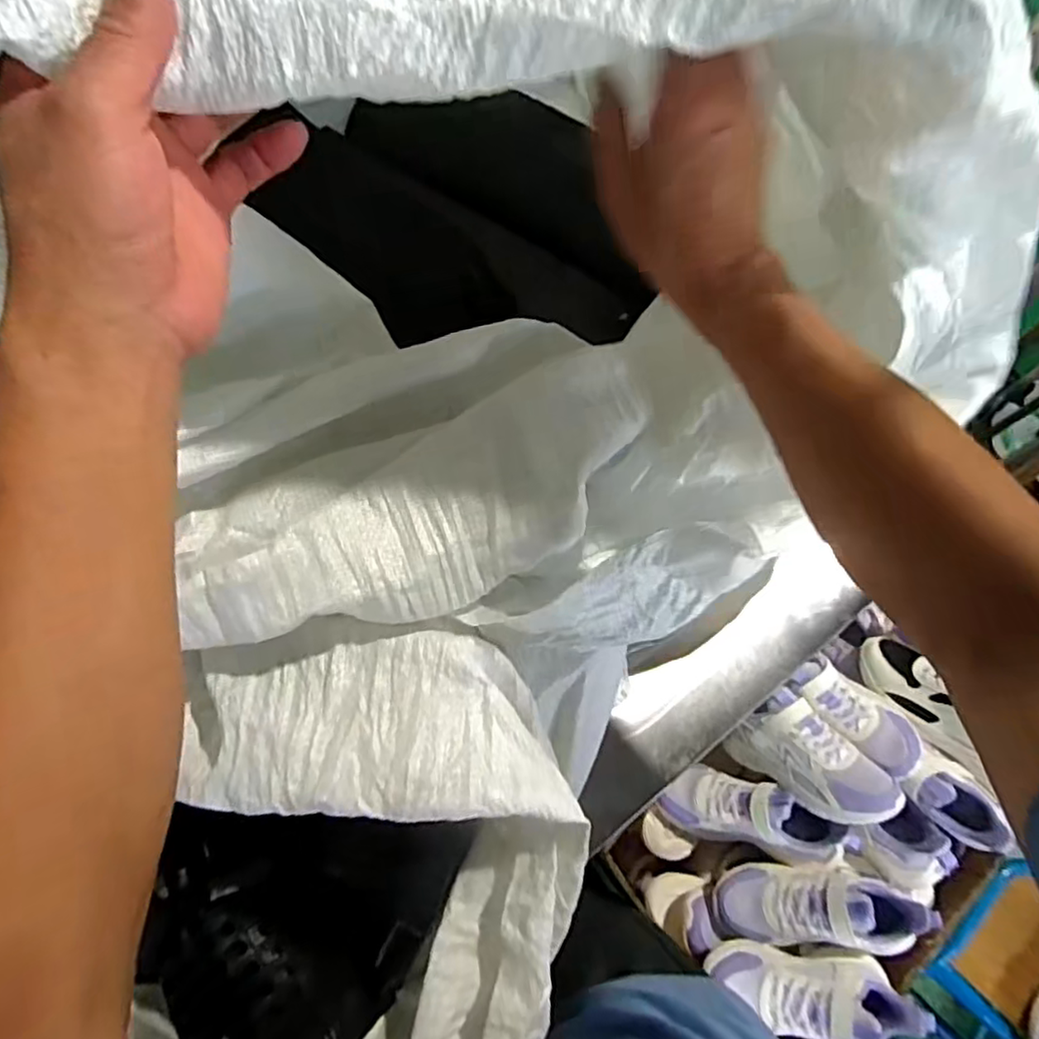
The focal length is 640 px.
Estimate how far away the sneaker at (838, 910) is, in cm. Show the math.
Edges: (711, 898), (938, 918)
True size across the line of sight ~ 28.5 cm
Apparent size = sqrt((938 - 711)**2 + (918 - 898)**2) = 228 px
Depth = focal length * true size / apparent size = 640 * 28.5 / 228 = 80.0 cm
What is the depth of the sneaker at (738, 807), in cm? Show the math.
Edges: (662, 792), (845, 840)
True size across the line of sight ~ 25.6 cm
Apparent size = sqrt((845 - 662)**2 + (840 - 792)**2) = 189 px
Depth = focal length * true size / apparent size = 640 * 25.6 / 189 = 86.7 cm
